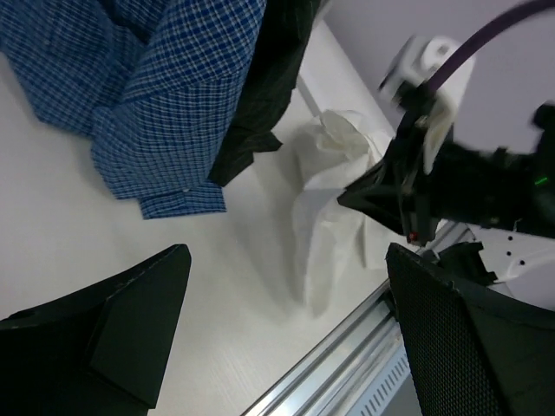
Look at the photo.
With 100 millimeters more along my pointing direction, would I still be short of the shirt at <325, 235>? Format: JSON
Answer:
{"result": true}
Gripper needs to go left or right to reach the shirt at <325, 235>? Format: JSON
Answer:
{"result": "right"}
